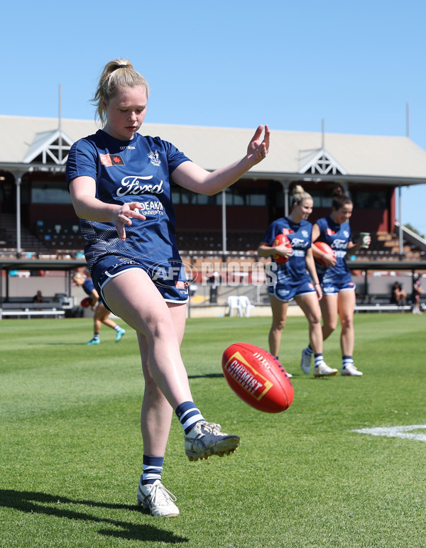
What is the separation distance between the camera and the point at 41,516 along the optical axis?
385 cm

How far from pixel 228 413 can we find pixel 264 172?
40.5 metres

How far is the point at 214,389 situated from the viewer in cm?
924

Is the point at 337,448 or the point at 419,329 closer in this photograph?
the point at 337,448

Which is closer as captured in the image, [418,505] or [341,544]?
[341,544]

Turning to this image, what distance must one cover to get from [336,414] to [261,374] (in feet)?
10.7

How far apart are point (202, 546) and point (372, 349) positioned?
12581mm

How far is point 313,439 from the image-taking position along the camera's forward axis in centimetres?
596

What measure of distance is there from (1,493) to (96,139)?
6.98 feet

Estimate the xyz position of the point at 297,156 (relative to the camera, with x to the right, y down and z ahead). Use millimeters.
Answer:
(5789, -8086, 51094)

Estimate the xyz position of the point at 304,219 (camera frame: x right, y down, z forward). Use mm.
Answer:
(1317, -778, 10633)

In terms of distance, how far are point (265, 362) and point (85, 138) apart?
165cm

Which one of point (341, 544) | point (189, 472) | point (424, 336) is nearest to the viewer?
point (341, 544)

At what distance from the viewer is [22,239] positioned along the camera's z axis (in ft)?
153

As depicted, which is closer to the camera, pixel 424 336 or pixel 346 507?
pixel 346 507

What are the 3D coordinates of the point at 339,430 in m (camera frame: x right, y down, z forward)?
(1.09, 1.34, 6.38)

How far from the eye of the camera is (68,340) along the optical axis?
1908 cm

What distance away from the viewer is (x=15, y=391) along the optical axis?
9.16 meters

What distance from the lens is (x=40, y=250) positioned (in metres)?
45.1

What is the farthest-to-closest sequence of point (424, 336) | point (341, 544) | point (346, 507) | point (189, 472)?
point (424, 336), point (189, 472), point (346, 507), point (341, 544)

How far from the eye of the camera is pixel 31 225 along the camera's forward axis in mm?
48781

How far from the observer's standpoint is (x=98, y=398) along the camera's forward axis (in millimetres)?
8508

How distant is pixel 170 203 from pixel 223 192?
44.3 metres
